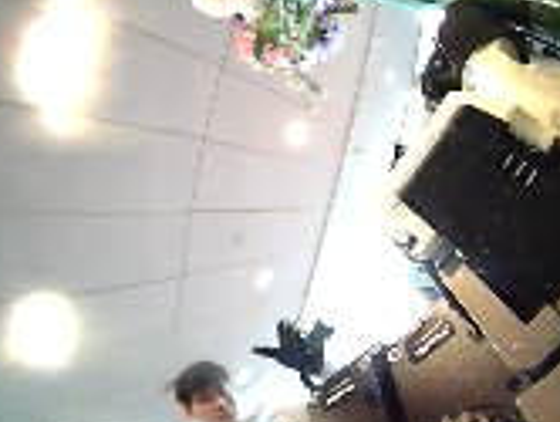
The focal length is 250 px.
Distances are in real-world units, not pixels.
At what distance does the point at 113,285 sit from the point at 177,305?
654 millimetres

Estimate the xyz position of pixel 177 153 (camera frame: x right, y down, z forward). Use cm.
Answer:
(-72.8, -39.6, 171.1)

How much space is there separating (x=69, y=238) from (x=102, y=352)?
1007mm

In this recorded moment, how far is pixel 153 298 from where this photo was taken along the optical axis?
74.66 inches

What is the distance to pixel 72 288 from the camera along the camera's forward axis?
4.470 ft

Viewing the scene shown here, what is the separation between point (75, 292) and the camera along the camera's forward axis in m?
1.38

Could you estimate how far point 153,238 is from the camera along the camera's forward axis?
69.47 inches

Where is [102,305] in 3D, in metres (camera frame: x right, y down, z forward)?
(-1.261, 0.687, 1.561)

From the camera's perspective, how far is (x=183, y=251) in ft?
6.61

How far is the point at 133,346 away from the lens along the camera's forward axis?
183.7cm

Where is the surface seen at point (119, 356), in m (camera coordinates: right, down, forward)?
(-1.320, 1.207, 1.747)

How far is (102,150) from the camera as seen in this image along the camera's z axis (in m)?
1.31

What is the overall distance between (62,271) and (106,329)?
0.60m

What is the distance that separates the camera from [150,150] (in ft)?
5.09

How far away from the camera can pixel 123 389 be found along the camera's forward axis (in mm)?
1826
